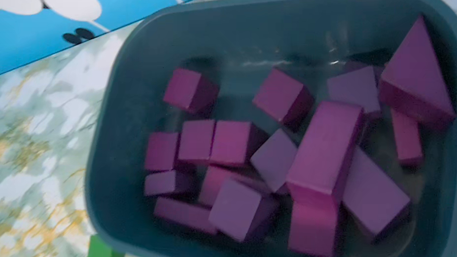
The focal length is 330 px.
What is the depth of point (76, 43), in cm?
40.7
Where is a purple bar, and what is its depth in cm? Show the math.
Position in the image: (326, 151)
Opposite edges: (309, 204), (337, 102)
Apparent size = √((337 - 309)² + (204 - 102)²) = 106 px
True size ≈ 6.1 cm
Depth = focal length × true size / apparent size = 330 × 6.1 / 106 = 19.0 cm
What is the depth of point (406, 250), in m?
0.20
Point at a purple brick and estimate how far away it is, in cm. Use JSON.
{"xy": [414, 92], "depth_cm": 17.0}
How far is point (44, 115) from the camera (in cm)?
37.6
